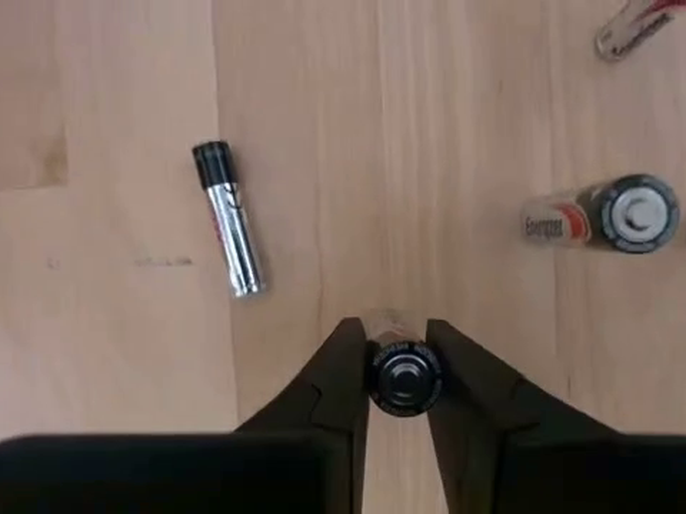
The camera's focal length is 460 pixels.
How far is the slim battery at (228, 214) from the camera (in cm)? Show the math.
Real span ≈ 4.3 cm
Opposite edges: (209, 143), (250, 295)
Span in pixels = √((250 − 209)² + (295 − 143)²) = 157 px
Distance from the camera = focal length × real span ÷ span in pixels = 460 × 4.3 ÷ 157 = 12.6 cm
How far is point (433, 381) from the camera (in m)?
0.086
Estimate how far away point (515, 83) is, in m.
0.127
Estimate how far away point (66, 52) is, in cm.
13.3
